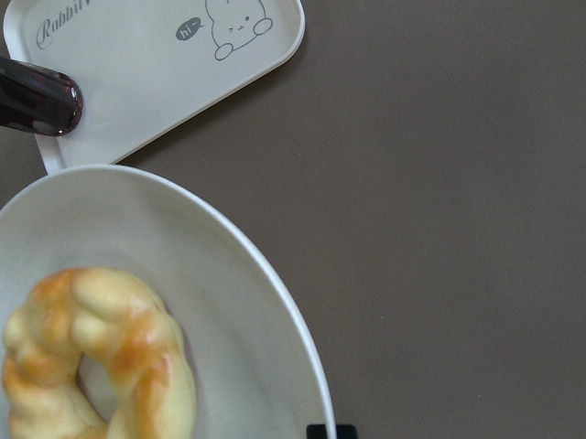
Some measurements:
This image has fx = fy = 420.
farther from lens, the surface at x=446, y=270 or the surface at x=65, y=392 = surface at x=446, y=270
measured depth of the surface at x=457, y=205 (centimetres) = 30.7
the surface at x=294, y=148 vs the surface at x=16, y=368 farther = surface at x=294, y=148
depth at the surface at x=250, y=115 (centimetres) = 36.6
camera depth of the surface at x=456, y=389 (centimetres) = 31.0
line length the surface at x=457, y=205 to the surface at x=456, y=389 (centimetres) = 13.5
